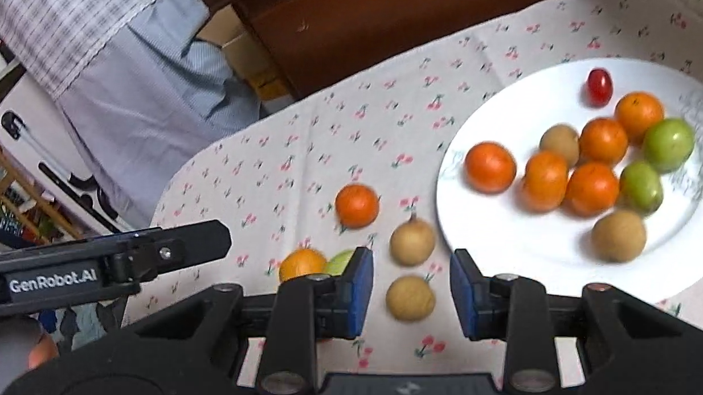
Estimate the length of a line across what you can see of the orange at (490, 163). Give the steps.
True size ≈ 3.2 cm
Edges: (490, 142), (490, 193)
Size in the image = 193 − 142 = 51 px
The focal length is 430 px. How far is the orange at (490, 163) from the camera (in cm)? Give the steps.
Depth = focal length × true size / size in the image = 430 × 3.2 / 51 = 27.0 cm
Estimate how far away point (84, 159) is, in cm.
66.0
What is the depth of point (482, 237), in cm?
24.5
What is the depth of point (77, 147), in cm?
64.2
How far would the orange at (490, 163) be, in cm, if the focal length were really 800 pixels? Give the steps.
Depth = focal length × true size / size in the image = 800 × 3.2 / 51 = 50.2 cm
